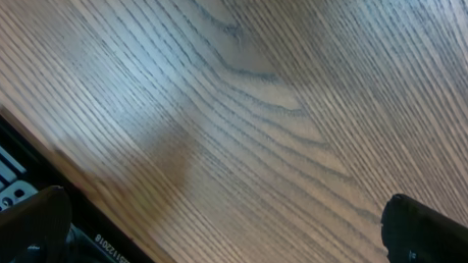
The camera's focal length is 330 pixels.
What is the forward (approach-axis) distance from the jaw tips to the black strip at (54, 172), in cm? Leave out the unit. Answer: 15.3
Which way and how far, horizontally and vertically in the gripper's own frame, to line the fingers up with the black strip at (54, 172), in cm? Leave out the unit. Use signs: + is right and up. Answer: -15.1, -11.8
